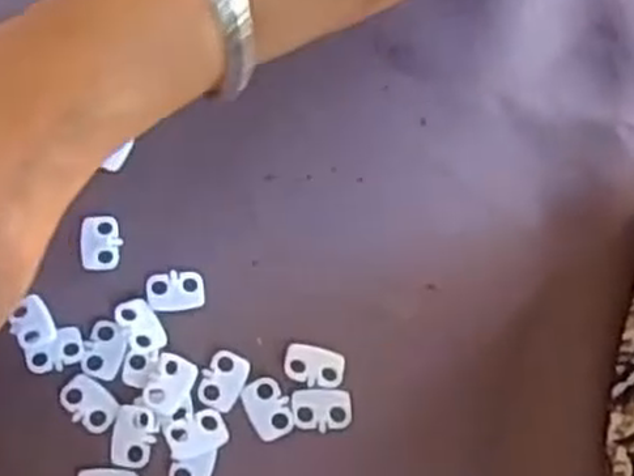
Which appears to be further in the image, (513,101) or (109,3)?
(513,101)

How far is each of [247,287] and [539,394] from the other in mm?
96

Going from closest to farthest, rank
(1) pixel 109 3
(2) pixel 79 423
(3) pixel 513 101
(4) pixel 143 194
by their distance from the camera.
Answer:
(1) pixel 109 3 → (2) pixel 79 423 → (4) pixel 143 194 → (3) pixel 513 101

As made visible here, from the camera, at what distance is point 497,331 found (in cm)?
31.5

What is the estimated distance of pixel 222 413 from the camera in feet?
0.960

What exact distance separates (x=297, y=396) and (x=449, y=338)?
0.174 feet

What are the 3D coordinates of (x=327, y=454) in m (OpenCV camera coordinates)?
(0.003, 0.066, 0.295)

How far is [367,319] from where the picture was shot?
1.029 feet

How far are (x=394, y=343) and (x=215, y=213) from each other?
0.238 feet

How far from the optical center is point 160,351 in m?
0.296

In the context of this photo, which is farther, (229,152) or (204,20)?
(229,152)

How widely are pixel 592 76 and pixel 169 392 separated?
7.54 inches

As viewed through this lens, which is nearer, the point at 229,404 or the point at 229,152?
the point at 229,404

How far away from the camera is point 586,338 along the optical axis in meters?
0.313

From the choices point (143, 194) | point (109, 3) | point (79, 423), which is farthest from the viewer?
point (143, 194)

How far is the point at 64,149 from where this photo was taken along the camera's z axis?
0.227 m

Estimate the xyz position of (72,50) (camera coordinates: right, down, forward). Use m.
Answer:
(-0.061, -0.047, 0.233)

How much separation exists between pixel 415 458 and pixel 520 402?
3.7cm

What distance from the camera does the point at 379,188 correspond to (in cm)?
33.3

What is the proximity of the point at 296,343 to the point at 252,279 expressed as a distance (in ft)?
0.084

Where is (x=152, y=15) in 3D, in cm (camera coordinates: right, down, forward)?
(-4.2, -5.7, 23.7)

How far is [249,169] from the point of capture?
0.327m

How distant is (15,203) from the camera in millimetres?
222
